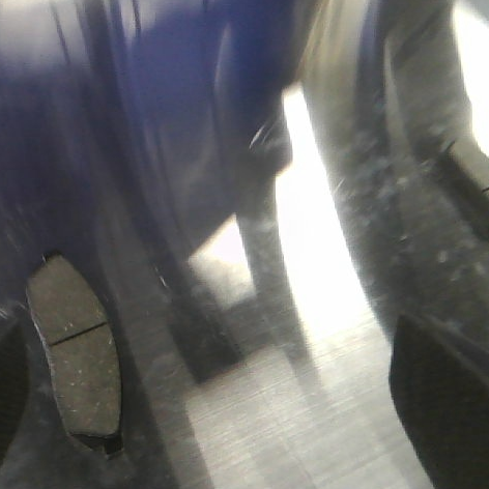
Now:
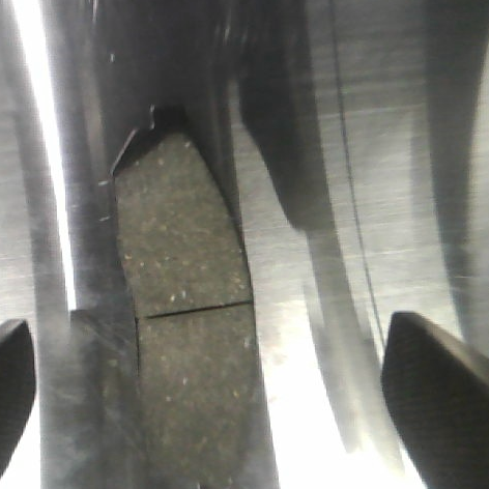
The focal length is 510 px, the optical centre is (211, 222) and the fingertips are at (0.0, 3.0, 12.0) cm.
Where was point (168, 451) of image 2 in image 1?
[77, 416]
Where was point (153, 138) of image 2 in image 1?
[44, 261]
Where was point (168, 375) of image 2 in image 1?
[70, 370]
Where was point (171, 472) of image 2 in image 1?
[81, 430]
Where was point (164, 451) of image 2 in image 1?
[75, 417]
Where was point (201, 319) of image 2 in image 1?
[83, 335]
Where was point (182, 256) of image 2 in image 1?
[67, 307]
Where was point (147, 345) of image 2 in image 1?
[56, 356]
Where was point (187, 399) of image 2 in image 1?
[83, 381]
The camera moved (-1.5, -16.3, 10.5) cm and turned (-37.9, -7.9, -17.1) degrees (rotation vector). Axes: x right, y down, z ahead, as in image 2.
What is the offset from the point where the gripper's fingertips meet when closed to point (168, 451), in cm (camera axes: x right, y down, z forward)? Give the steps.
Same point in image 1: (77, 416)
Lens distortion: small
Without the rotation = (77, 416) rotated by (37.9, 7.9, 17.1) degrees = (153, 33)
Parallax in y = 33 - 451 = -418 px
Pixels from centre = 33 - 222 = -189 px
Depth = (focal length × move down - pixels from centre × move ahead) / parallax = (510 × (-16.3) - (-189) × 10.5) / (-418) = (-8313 - (-1984.5)) / (-418) = -6328.5 / (-418) = 15.1 cm
Right of the camera = (x - centre x) × depth / focal length = (168 - 211) × 15.1 / 510 = -1.3 cm
Down from the camera = (y - centre y) × depth / focal length = (451 - 222) × 15.1 / 510 = 6.8 cm
Offset = (right, down, depth) - fingertips = (-1.3, 6.8, 15.1) - (0.0, 3.0, 12.0) = (-1.3, 3.8, 3.1) cm
Would the fingertips close on that exact spot? no
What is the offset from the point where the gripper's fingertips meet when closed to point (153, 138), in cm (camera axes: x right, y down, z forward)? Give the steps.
Same point in image 1: (44, 261)
Lens distortion: small
Without the rotation = (44, 261) rotated by (37.9, 7.9, 17.1) degrees = (145, -160)
Parallax in y = -160 - 138 = -298 px
Pixels from centre = -160 - 222 = -382 px
Depth = (focal length × move down - pixels from centre × move ahead) / parallax = (510 × (-16.3) - (-382) × 10.5) / (-298) = (-8313 - (-4011)) / (-298) = -4302 / (-298) = 14.4 cm
Right of the camera = (x - centre x) × depth / focal length = (153 - 211) × 14.4 / 510 = -1.6 cm
Down from the camera = (y - centre y) × depth / focal length = (138 - 222) × 14.4 / 510 = -2.4 cm
Offset = (right, down, depth) - fingertips = (-1.6, -2.4, 14.4) - (0.0, 3.0, 12.0) = (-1.6, -5.4, 2.4) cm
Would the fingertips close on that exact spot? no
